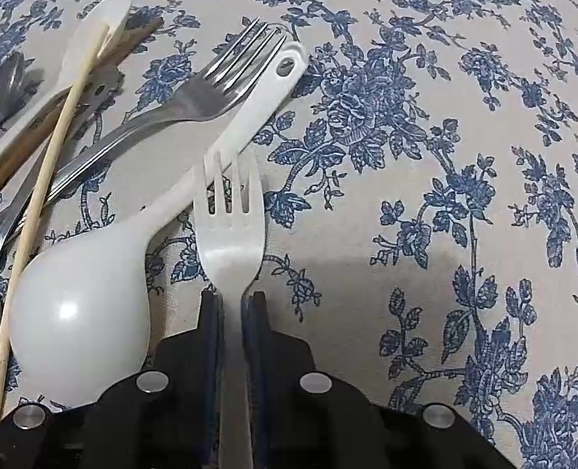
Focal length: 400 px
Point to a white plastic fork. Answer in JSON.
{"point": [232, 219]}
Depth to the spot at pixel (x=185, y=165), please. Answer in m. Answer in JSON.
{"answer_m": 0.153}
Locate a white plastic ladle-shaped spoon and estimate the distance from the camera (m). Answer in JSON.
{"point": [81, 309], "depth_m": 0.105}
Determine the distance from the spot at pixel (x=375, y=180) to the blue floral tablecloth at (x=429, y=96). Answer in m. Answer in JSON.
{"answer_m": 0.062}
How far into the scene is the spot at pixel (x=551, y=385), counting from the camera, in m? Answer in JSON.
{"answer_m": 0.126}
